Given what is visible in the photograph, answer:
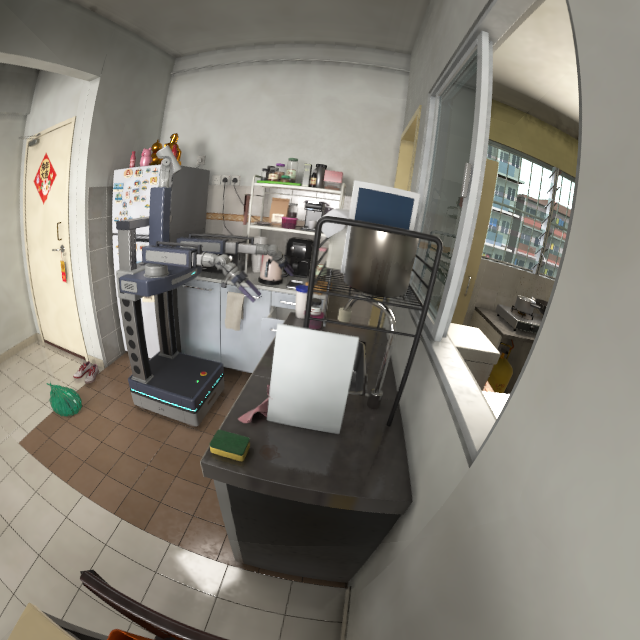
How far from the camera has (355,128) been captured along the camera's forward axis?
6.330ft

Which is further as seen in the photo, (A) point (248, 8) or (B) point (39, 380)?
(B) point (39, 380)

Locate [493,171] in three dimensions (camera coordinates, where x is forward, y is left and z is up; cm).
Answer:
(170.7, -131.4, 112.5)

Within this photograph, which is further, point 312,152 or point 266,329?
point 312,152

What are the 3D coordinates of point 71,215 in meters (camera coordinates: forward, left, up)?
(1.543, 1.927, 0.810)

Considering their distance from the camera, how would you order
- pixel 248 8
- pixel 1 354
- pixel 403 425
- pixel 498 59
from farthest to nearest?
pixel 1 354
pixel 248 8
pixel 498 59
pixel 403 425

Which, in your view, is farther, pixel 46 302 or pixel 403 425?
pixel 46 302

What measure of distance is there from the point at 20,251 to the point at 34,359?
1.106 meters

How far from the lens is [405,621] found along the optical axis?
13.96 inches

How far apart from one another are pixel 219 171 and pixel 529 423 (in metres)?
2.635

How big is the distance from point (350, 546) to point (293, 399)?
55.3 centimetres

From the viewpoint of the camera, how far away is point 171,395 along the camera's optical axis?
1.614 metres

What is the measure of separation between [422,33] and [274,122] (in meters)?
1.368

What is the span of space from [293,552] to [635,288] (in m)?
1.169

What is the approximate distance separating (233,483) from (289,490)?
15.3 centimetres

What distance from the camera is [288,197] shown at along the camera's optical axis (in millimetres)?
2208

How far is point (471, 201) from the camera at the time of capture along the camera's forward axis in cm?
65.2

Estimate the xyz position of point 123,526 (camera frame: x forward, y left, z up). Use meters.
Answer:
(0.938, 0.983, -1.033)

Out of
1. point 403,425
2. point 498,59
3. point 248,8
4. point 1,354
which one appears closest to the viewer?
point 403,425

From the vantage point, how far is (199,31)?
1.341 metres

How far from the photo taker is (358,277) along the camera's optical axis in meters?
0.734

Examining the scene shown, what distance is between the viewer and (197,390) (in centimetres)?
169.8

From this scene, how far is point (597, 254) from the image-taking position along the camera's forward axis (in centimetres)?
20.1
